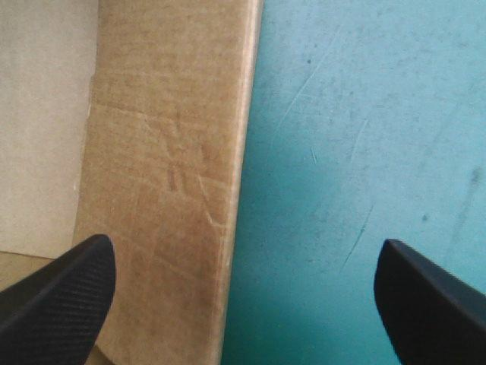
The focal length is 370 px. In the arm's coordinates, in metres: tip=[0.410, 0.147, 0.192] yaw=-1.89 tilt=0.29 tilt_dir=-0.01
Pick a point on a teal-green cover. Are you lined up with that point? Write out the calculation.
Teal-green cover: pixel (365, 153)
Spot straight below the gripper: (259, 202)
Offset right in the picture ≈ 0.062 m
Offset up in the picture ≈ 0.031 m
Picture right, in the arm's axes = (cos(yaw), sin(yaw)) = (cos(-1.89), sin(-1.89)) = (-0.314, -0.949)
Picture up, in the arm's axes = (-sin(yaw), cos(yaw)) = (0.949, -0.314)
Move = offset right * picture right + offset up * picture up = 0.062 * (-0.314, -0.949) + 0.031 * (0.949, -0.314) = (0.010, -0.069) m
New position = tip + move = (0.410, 0.147) + (0.010, -0.069) = (0.420, 0.078) m
Distance to move = sqrt(0.010^2 + (-0.069)^2) = 0.070 m
Lined up (within 0.02 m)? 0.070 >= 0.02, so no
